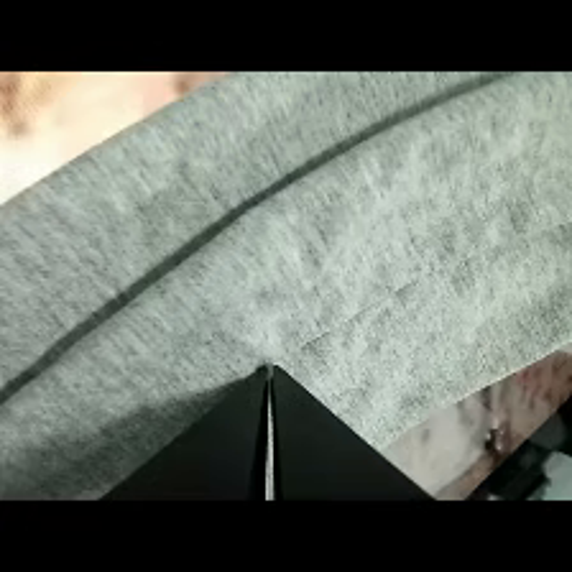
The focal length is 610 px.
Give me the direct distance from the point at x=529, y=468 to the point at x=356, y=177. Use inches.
10.4 inches
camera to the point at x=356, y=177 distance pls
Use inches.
6.0 inches
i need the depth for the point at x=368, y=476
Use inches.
4.4 inches
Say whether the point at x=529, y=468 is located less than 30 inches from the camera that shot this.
yes
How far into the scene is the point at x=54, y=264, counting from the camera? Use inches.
5.6 inches
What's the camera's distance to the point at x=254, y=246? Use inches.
5.7 inches
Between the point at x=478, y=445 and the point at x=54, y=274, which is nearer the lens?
the point at x=54, y=274
